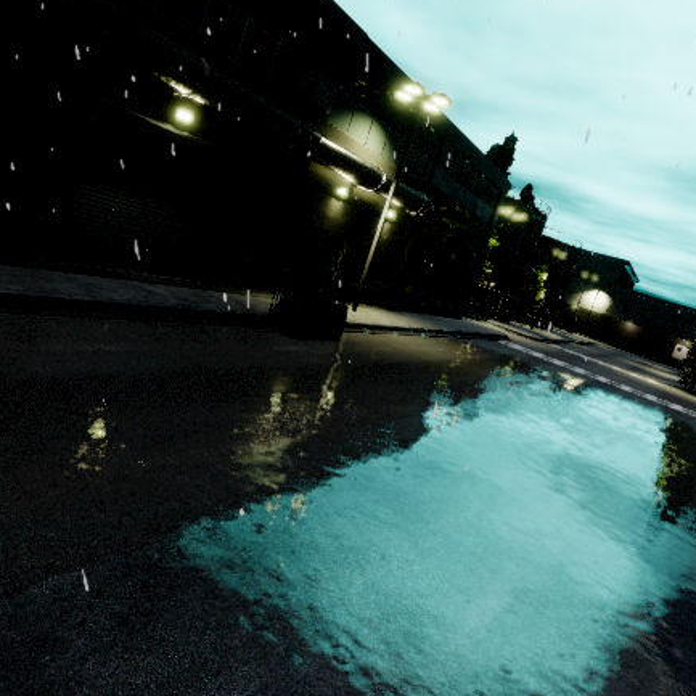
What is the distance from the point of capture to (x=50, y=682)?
11.2 feet

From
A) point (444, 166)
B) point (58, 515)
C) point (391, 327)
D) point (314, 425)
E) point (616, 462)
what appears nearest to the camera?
point (58, 515)

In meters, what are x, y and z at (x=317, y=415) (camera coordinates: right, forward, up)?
(-0.54, 9.48, -1.20)

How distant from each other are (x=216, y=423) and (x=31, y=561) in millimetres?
3620

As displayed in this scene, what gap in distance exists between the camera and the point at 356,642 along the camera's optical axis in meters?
4.49

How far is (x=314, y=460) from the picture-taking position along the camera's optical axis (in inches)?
300

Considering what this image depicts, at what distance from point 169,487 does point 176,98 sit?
13144 mm

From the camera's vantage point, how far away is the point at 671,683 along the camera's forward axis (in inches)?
205

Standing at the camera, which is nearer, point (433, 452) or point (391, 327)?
point (433, 452)

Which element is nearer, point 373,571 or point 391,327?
point 373,571

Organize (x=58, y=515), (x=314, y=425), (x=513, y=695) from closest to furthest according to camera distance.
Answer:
1. (x=513, y=695)
2. (x=58, y=515)
3. (x=314, y=425)

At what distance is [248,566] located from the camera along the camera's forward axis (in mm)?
4989

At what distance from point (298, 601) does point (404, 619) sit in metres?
1.02

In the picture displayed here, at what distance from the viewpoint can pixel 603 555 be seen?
7.54 m

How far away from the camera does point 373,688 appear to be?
4089 millimetres

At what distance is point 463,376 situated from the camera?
1768 centimetres

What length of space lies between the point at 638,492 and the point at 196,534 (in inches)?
385

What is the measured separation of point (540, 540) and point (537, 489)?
6.79 feet

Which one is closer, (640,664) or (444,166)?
(640,664)

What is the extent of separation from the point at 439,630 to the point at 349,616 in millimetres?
886

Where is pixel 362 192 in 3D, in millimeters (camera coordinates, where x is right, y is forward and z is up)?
(711, 23804, 7386)

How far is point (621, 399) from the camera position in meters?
25.1

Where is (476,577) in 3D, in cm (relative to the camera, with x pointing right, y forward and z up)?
(147, 597, -259)
